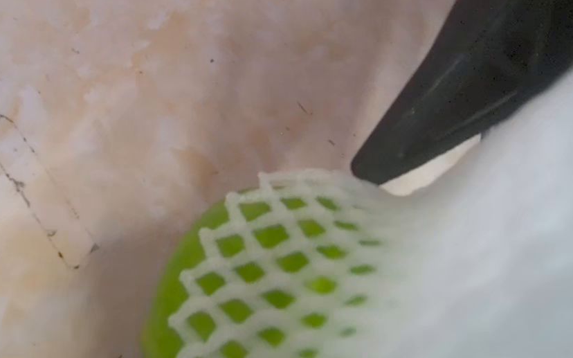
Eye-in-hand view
How far into the scene is pixel (239, 100), counting from the camera (mm)? Roughly is fine. Just the number.
218
How far does the camera sit from pixel (230, 185) (mm)? Roughly is fine. Just the number.
189
Depth check: is pixel (97, 100) in front of pixel (80, 246) from the camera's point of view? Answer yes or no.
no
Would you say pixel (94, 181) sits under 60 millimeters away from the camera? Answer yes or no.
no
Please tell me whether pixel (230, 32) or pixel (1, 256) is farther from the camera.
pixel (230, 32)
